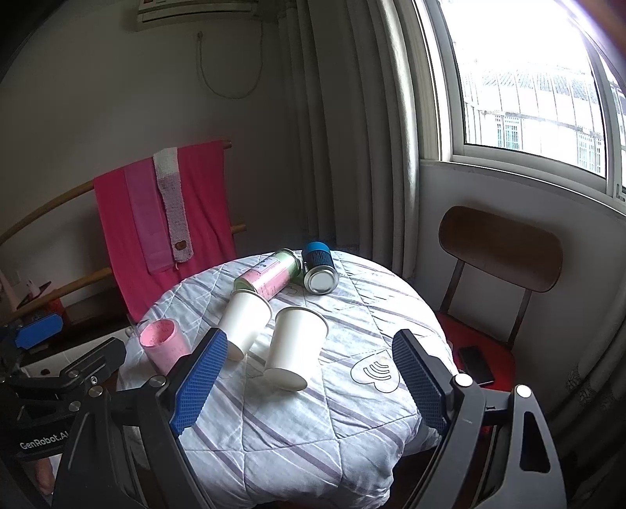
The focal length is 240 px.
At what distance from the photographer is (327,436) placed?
0.205 m

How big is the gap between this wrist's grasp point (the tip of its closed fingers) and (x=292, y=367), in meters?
0.131

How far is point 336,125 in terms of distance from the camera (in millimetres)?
1006

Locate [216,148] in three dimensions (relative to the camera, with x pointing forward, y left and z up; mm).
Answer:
(1054, 465, 610)

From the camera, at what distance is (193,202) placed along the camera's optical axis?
1.077 metres

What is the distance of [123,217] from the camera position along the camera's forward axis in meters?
0.907

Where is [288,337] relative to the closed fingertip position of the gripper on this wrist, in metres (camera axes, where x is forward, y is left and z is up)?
(0.140, 0.024, -0.043)

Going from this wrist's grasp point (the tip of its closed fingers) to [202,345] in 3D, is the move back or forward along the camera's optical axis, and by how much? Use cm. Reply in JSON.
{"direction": "back", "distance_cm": 3.3}

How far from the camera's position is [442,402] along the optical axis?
64 mm

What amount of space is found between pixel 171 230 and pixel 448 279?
4.149 ft

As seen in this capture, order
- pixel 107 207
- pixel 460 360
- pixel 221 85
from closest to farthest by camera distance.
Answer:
pixel 460 360, pixel 107 207, pixel 221 85

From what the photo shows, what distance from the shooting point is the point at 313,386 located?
0.878ft

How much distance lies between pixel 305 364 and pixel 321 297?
0.663ft

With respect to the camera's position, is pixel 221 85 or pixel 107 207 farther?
pixel 221 85

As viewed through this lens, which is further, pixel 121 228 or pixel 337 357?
pixel 121 228

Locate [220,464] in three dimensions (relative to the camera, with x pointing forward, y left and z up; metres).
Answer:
(0.175, 0.091, -0.201)

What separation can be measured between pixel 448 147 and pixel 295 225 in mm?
1144

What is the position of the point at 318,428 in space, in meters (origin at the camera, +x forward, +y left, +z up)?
(0.214, -0.010, -0.168)

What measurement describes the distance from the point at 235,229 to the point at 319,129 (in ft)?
2.262

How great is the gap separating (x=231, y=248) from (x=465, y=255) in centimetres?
108.3

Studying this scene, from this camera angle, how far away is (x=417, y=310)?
0.377 m

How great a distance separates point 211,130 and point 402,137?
1.122 m

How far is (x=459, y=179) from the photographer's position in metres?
0.690

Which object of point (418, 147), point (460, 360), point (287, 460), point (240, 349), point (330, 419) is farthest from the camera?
point (418, 147)

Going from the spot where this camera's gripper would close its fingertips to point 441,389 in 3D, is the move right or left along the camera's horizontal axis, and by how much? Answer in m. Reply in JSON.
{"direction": "right", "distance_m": 0.045}

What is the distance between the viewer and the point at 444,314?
0.799 metres

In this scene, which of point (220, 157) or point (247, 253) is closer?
point (220, 157)
